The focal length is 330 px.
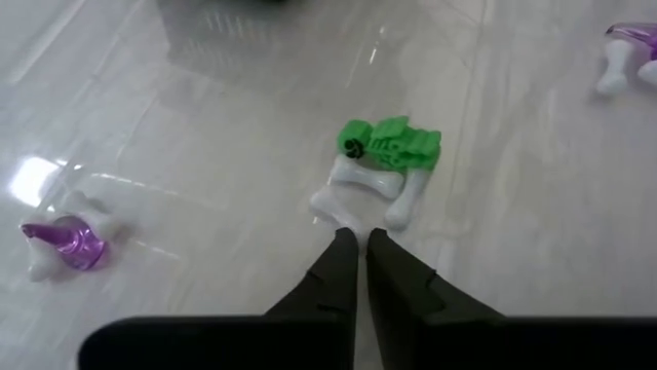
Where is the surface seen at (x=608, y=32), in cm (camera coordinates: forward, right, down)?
(13.1, 11.0, -6.2)

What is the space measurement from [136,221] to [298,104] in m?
0.073

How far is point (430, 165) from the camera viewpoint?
104 millimetres

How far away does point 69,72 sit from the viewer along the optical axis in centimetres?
14.6

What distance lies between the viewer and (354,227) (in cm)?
11.0

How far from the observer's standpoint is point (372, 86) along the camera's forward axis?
0.130 metres

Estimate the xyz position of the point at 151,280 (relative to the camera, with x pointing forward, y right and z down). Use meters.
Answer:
(0.110, -0.060, 0.031)

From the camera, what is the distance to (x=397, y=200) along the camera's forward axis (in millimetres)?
110

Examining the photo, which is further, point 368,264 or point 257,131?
point 257,131

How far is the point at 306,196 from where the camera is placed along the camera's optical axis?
116 mm

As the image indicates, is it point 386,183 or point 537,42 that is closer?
point 386,183

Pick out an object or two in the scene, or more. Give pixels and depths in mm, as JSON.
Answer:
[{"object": "green plastic trinket", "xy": [391, 143], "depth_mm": 105}, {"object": "white plastic bone trinket", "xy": [368, 178], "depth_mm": 112}]

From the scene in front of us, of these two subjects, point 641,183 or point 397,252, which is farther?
point 641,183

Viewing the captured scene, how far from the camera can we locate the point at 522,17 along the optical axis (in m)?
0.137

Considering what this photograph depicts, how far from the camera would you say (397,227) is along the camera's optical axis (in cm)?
10.9

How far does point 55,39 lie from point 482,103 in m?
0.192

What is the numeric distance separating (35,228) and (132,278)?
0.112 feet

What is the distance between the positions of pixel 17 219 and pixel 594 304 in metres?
0.197
